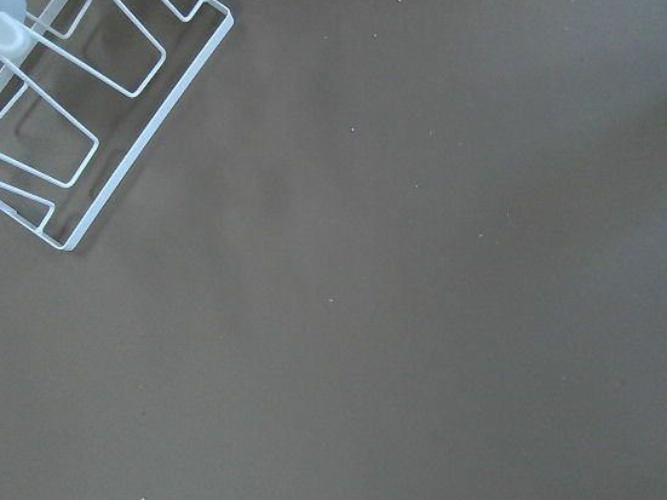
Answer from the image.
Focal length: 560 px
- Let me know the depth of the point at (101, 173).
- 43.8 cm
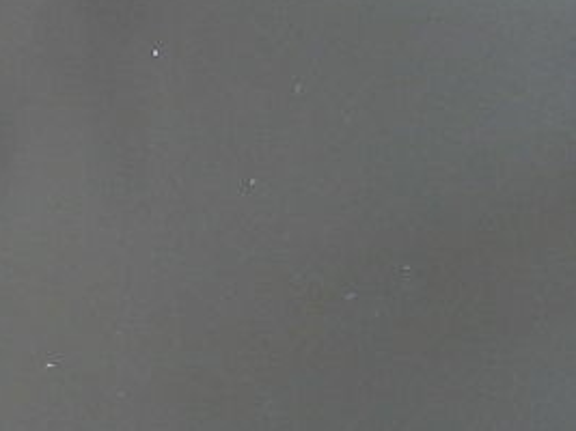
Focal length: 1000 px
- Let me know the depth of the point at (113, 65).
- 40.3 cm
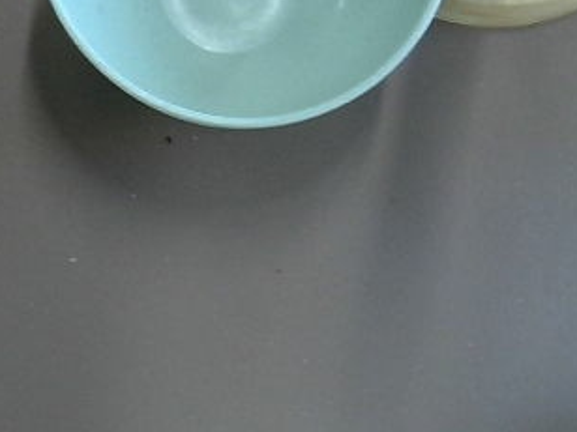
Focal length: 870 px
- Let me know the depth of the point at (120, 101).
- 32.9 cm
